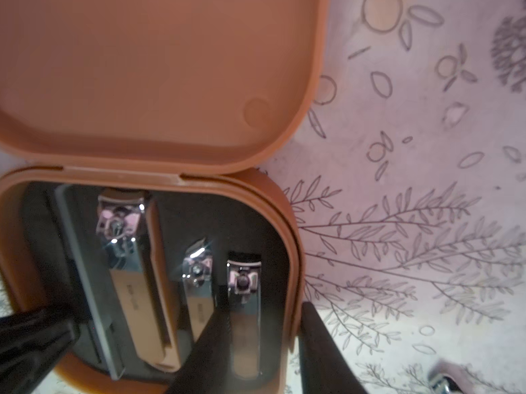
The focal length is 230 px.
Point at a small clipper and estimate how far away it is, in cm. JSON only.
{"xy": [243, 272], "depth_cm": 8.2}
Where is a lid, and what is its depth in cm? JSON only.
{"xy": [157, 81], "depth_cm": 6.8}
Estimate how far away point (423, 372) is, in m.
0.111
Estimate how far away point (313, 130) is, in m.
0.076
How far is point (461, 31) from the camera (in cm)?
6.3
